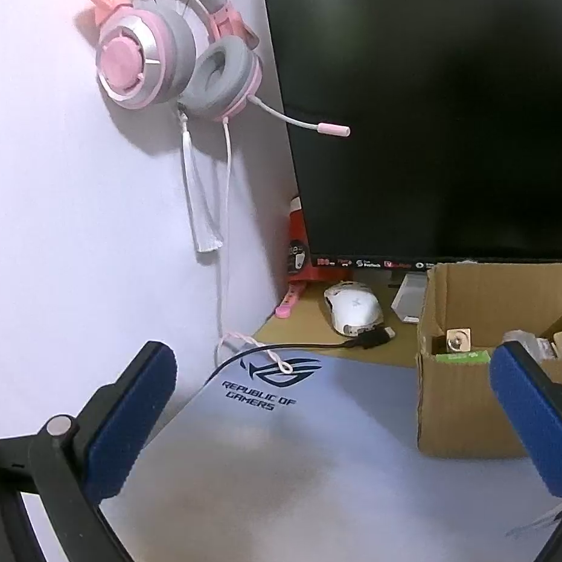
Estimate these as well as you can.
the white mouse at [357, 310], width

roughly 5.9 centimetres

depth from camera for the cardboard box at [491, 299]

Looks like 34.7 centimetres.

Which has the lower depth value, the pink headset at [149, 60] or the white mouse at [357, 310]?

The pink headset, I think.

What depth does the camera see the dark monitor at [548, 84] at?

I'd say 26.0 centimetres.

